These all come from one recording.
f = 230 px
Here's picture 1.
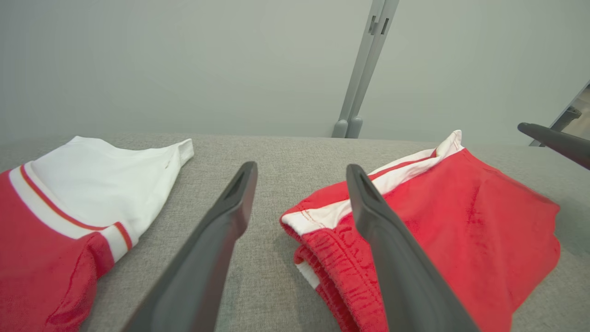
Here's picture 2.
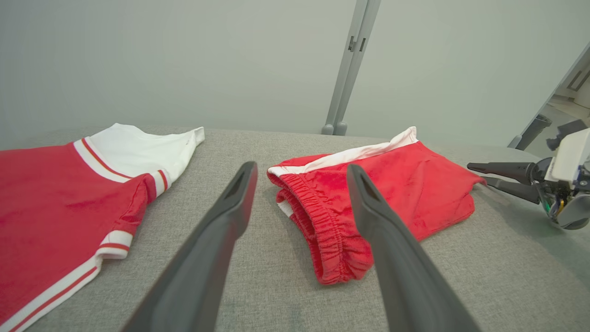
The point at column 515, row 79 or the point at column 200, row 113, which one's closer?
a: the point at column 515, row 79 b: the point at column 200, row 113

b

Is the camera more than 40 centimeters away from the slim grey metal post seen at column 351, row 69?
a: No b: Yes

b

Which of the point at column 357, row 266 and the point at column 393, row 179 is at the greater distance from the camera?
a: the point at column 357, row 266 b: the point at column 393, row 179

b

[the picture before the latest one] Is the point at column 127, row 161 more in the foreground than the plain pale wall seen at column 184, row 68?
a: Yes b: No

a

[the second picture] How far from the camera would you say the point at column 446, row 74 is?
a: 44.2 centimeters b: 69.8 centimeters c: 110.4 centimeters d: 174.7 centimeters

b

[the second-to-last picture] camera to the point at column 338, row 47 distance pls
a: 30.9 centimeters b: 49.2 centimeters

b

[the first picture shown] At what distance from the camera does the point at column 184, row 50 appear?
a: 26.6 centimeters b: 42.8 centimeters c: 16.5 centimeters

b

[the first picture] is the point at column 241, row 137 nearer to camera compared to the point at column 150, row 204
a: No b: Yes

a

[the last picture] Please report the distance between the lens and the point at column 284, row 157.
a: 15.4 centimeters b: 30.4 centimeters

b

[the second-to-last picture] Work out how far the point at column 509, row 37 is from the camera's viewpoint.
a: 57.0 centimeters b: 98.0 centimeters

a

